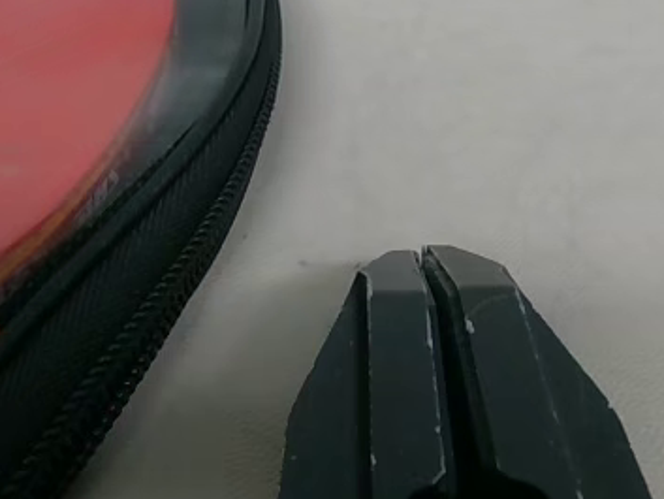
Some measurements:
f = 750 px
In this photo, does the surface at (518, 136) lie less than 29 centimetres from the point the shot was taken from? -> yep
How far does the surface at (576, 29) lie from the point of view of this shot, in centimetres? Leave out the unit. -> 14.7
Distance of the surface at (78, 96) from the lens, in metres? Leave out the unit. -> 0.119
